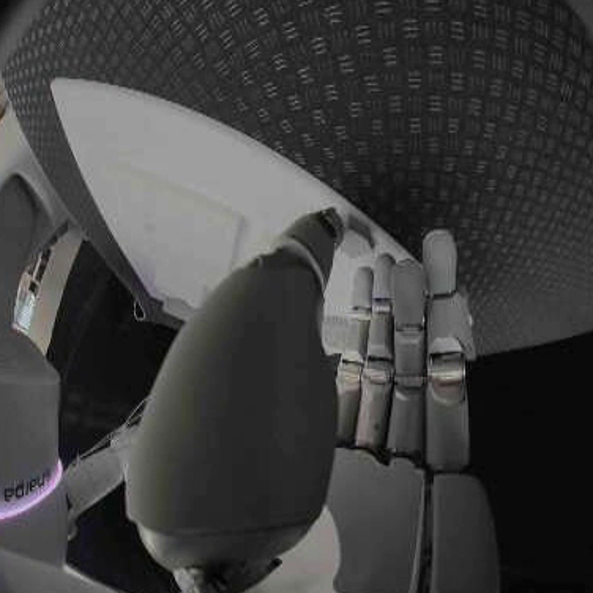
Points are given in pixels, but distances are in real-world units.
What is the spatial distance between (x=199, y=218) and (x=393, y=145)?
131mm

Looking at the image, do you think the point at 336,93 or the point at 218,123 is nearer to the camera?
the point at 336,93

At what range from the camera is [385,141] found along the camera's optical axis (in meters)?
0.085

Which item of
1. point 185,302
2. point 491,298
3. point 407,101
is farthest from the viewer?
point 185,302

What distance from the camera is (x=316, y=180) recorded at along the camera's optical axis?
114 mm

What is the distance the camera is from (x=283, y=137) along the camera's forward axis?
9.9cm

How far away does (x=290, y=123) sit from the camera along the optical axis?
0.092 meters

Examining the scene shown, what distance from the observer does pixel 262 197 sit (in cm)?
13.0

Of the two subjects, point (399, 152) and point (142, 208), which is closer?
point (399, 152)

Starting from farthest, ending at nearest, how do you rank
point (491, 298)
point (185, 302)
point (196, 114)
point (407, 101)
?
point (185, 302) → point (491, 298) → point (196, 114) → point (407, 101)

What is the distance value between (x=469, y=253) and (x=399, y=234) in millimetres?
53

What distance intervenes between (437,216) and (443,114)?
53 millimetres

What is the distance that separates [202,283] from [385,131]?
0.227m

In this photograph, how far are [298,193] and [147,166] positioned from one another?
0.108 meters

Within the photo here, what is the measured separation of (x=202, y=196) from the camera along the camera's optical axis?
0.441ft

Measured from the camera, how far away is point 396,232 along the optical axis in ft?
0.419

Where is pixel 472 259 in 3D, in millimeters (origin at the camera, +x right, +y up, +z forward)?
(125, 24, 119)

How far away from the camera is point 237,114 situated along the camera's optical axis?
92 mm

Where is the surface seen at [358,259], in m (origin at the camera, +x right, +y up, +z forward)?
(0.047, 0.023, 0.155)

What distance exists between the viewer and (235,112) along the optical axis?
0.091 m

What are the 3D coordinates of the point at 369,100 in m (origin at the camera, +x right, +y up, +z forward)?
(0.030, 0.068, 0.073)

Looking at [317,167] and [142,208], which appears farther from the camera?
[142,208]
